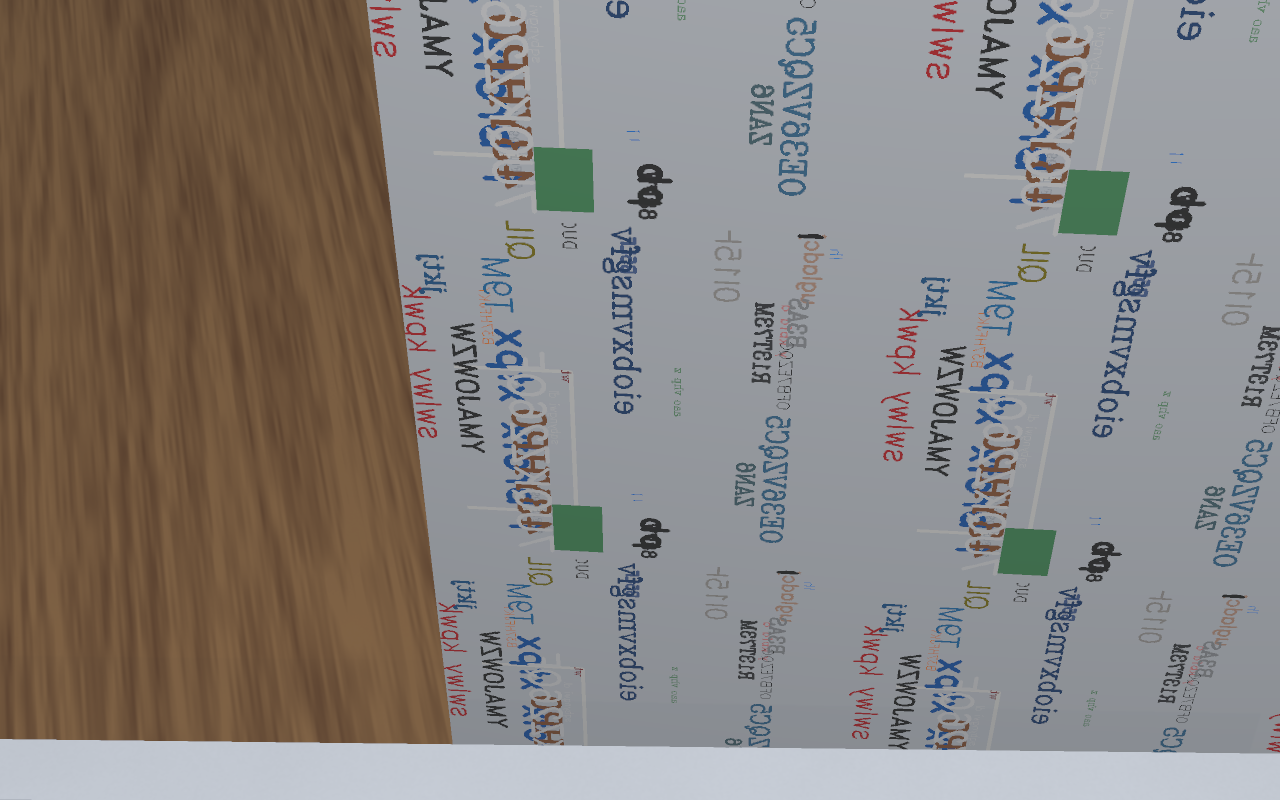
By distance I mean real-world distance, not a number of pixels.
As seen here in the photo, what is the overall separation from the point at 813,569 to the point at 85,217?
395mm

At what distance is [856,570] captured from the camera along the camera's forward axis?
0.411 m

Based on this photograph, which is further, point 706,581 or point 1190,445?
point 706,581

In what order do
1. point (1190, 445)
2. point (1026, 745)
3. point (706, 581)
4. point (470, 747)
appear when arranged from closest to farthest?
point (470, 747) < point (1190, 445) < point (706, 581) < point (1026, 745)

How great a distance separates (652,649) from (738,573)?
0.031m

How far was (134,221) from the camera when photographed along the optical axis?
28.31 inches

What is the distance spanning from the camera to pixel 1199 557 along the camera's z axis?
0.401 metres

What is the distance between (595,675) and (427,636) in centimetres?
15.7

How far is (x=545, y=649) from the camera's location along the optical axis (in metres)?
0.437

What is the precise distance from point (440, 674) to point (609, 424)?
0.211 m

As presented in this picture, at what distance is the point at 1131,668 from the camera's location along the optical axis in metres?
0.427

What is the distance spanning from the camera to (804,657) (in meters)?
0.432

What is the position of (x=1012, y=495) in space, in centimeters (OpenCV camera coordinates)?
(7.0, 1.8, 39.3)

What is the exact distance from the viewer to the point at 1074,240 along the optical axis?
0.348 metres

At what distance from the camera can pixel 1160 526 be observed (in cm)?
39.6

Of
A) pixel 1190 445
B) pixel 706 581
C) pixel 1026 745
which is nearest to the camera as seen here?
pixel 1190 445

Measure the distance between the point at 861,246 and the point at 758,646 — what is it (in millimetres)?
110

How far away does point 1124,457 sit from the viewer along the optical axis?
1.258ft

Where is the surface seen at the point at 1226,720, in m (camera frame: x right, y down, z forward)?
(0.123, 0.067, 0.436)

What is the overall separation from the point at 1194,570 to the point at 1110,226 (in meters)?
0.090

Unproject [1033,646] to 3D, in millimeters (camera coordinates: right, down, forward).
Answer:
(80, 50, 424)

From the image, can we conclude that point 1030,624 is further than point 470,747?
Yes
